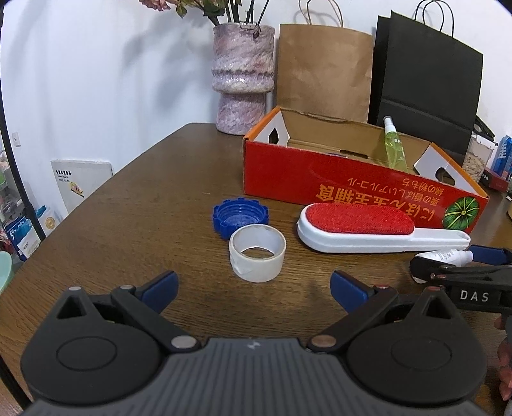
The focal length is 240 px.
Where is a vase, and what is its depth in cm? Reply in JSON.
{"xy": [242, 69], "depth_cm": 39.2}
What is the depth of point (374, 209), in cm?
23.1
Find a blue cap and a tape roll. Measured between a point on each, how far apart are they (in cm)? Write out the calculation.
Blue cap: at (233, 214), depth ≈ 23.8 cm
Tape roll: at (255, 236), depth ≈ 21.0 cm
Gap across the image ≈ 2.9 cm
Depth gap = 23.8 - 21.0 = 2.8 cm
Straight-line distance = √(gap across the image² + depth gap²) = √(2.9² + 2.8²) = 4.0 cm
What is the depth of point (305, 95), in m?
0.46
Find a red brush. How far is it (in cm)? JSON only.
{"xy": [328, 227], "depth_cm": 20.3}
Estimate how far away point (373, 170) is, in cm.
22.8
